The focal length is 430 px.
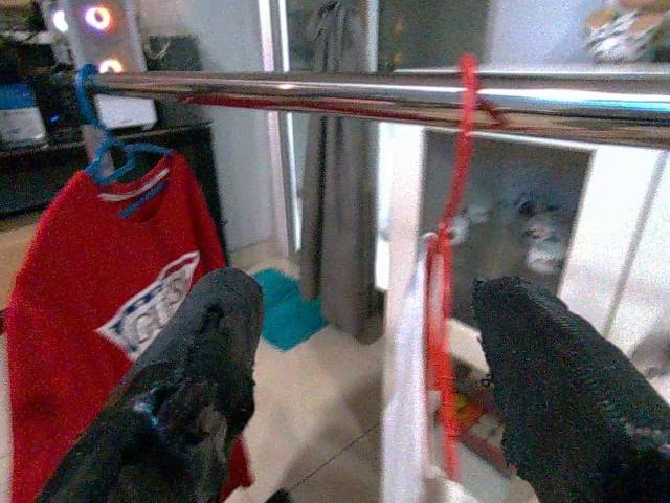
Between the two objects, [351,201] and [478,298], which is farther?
[351,201]

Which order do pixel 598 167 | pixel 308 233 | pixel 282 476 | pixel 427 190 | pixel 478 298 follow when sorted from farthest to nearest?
pixel 308 233 → pixel 282 476 → pixel 427 190 → pixel 598 167 → pixel 478 298

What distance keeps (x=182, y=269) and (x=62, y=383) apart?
0.197m

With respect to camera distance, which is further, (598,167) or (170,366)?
(598,167)

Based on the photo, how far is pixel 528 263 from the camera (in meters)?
0.652

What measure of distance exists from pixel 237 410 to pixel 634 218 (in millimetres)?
491

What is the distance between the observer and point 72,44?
1.180 metres

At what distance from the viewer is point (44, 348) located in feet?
1.412

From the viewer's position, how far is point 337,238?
1.244 metres

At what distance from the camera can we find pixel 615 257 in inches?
18.08

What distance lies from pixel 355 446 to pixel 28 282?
0.843m

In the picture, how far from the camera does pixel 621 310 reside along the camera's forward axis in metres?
0.470

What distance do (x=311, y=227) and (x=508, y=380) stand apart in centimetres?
123.1

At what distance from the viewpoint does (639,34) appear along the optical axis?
1.964ft

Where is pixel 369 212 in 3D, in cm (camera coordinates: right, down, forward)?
(10.1, -10.3, 119.9)

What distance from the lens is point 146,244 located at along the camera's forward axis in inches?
20.88

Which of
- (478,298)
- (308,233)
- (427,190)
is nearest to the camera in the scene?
(478,298)

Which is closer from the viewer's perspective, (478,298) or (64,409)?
(478,298)

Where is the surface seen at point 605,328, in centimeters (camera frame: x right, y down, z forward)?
(31.8, 9.3, 48.8)

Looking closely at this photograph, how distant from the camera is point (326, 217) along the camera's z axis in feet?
4.090

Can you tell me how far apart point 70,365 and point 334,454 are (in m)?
0.730

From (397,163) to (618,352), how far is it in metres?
0.607

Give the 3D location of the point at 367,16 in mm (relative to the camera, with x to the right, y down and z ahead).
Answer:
(89, -594, 1073)
